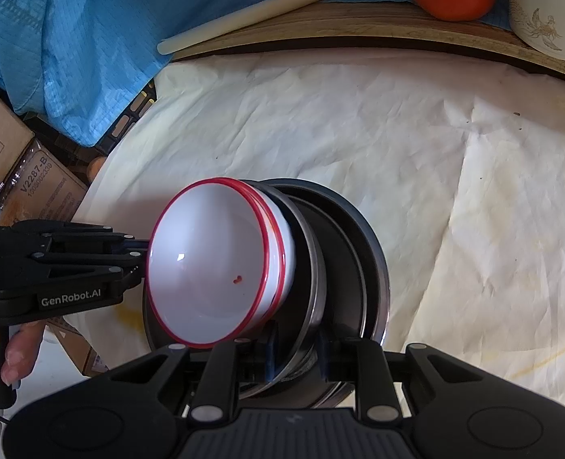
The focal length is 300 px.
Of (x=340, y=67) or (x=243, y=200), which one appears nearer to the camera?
(x=243, y=200)

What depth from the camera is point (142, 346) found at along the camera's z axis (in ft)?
0.727

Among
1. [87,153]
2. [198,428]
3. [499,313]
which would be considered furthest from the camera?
[87,153]

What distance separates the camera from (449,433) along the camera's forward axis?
41 mm

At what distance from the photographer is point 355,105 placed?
24.2 centimetres

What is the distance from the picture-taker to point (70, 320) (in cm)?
29.1

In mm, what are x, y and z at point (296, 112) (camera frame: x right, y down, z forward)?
(12, -112, 269)

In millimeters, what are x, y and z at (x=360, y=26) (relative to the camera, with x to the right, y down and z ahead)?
(60, -166, 195)

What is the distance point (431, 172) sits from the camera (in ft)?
0.620

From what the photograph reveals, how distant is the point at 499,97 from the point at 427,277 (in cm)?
16.8

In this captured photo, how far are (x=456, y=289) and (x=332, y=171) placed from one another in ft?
0.409

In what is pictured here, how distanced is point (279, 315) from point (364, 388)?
0.068 metres

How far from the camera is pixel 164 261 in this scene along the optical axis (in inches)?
5.98

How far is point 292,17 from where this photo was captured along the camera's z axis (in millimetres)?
236

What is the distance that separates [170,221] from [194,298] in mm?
43

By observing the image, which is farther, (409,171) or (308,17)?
(308,17)

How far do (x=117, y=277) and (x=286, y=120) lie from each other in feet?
0.670

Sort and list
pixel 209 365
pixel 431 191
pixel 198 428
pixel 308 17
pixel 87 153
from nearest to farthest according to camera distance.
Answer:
pixel 198 428 < pixel 209 365 < pixel 431 191 < pixel 308 17 < pixel 87 153

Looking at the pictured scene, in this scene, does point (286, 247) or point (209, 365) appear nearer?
point (209, 365)

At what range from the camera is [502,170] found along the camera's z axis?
0.546 feet

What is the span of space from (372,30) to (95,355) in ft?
2.055

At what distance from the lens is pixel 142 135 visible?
35.1 centimetres

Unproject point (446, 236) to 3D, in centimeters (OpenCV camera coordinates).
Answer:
(10.3, 0.3, 16.9)
